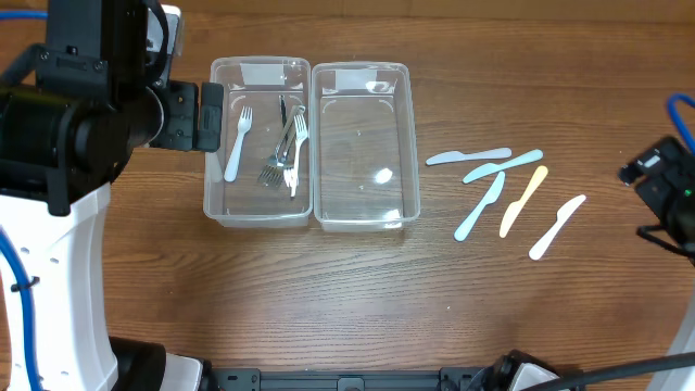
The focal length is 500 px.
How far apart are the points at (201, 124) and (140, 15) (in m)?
0.142
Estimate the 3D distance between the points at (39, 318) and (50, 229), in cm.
7.1
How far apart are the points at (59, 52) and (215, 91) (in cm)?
16.9
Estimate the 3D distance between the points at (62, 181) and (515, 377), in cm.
62.1
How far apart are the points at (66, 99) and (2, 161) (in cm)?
5.3
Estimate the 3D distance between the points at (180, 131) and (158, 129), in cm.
3.5
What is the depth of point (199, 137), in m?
0.494
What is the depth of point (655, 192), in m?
0.530
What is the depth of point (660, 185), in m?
0.527
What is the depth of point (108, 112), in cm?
31.7
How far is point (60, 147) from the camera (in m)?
0.288
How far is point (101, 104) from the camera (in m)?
0.320
